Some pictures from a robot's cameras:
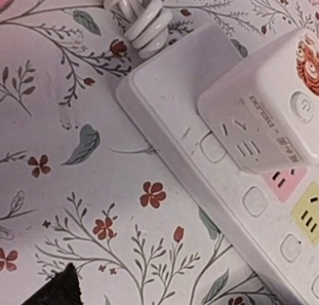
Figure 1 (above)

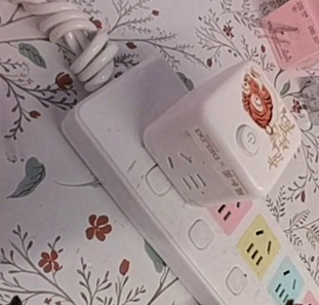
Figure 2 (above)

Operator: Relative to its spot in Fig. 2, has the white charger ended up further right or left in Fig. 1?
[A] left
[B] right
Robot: B
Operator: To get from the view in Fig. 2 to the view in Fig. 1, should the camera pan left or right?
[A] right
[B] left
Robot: B
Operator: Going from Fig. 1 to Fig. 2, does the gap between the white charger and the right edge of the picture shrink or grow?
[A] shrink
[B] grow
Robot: B
